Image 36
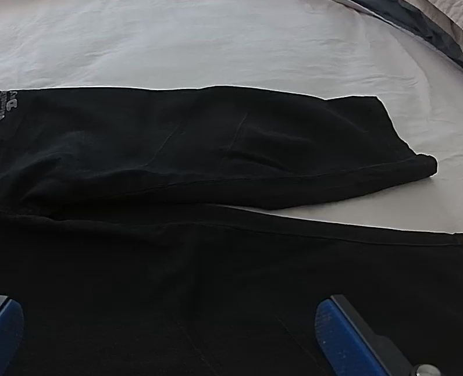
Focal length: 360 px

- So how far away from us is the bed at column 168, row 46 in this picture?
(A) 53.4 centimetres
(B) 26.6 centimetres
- (A) 53.4 centimetres
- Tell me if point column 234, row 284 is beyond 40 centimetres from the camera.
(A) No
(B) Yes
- (A) No
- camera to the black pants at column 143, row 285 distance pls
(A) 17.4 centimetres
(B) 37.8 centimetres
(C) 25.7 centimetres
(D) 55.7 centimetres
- (C) 25.7 centimetres
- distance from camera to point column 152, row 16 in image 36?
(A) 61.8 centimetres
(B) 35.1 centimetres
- (A) 61.8 centimetres
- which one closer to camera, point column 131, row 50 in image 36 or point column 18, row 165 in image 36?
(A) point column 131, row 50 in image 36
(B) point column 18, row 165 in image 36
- (B) point column 18, row 165 in image 36
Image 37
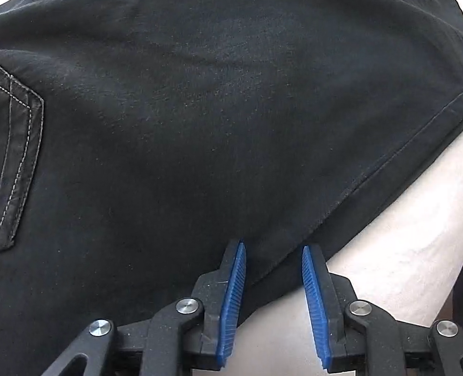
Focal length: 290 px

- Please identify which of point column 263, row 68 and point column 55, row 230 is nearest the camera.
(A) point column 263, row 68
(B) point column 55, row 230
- (B) point column 55, row 230
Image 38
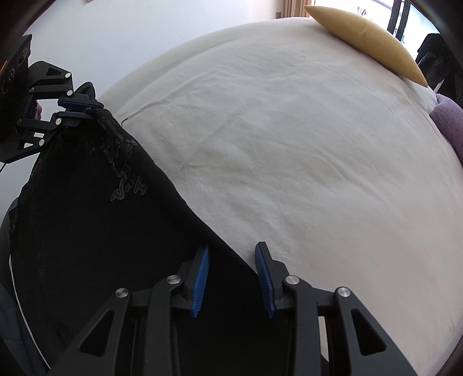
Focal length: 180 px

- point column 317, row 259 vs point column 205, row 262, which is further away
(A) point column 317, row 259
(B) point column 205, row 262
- (A) point column 317, row 259
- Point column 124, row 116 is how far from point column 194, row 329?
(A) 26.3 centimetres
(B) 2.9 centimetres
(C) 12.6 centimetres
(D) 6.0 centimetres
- (A) 26.3 centimetres
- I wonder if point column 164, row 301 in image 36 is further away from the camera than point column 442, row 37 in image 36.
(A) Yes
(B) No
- (B) No
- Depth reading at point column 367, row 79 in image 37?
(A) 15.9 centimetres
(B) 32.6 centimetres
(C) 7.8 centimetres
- (A) 15.9 centimetres
